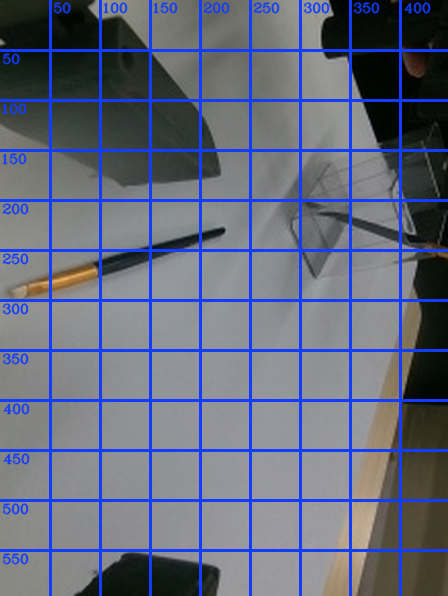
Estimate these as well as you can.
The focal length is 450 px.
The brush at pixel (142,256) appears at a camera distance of 23.5 centimeters.
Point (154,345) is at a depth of 24.0 centimeters.
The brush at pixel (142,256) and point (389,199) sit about 18.6 centimeters from each other.
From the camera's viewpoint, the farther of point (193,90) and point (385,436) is point (385,436).
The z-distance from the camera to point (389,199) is 31.7 centimeters.
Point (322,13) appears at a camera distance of 51.3 centimeters.
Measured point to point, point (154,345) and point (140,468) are 6.4 centimeters apart.
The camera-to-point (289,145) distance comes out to 39.6 centimeters.
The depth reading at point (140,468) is 21.9 centimeters.
